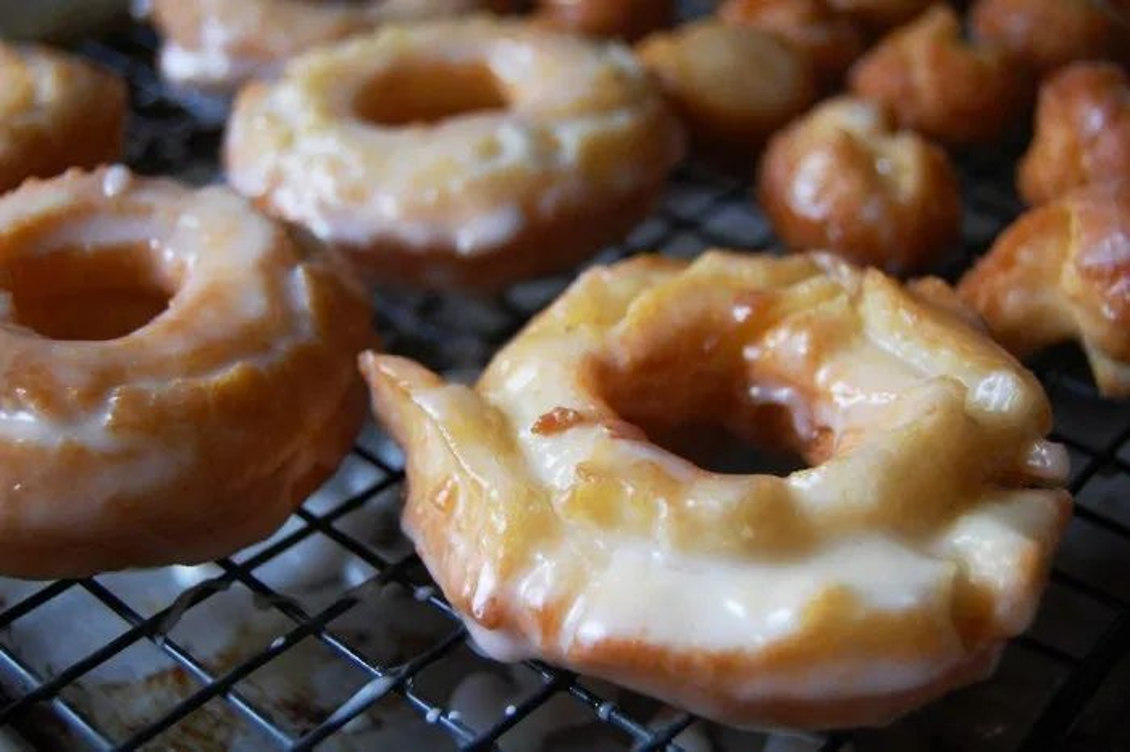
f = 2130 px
Along the camera's viewing axis, the small fried dough ball seen at 859,188 is 356 millimeters out.
Between the spot at pixel 782,160 and the old-fashioned donut seen at 740,547, the one closer to the camera is the old-fashioned donut seen at 740,547.
Along the optical axis, the spot at pixel 912,175 is offset behind the spot at pixel 75,409 by 63 millimeters.
Seen from the camera, the spot at pixel 399,236 lies at a depth of 352 millimeters.
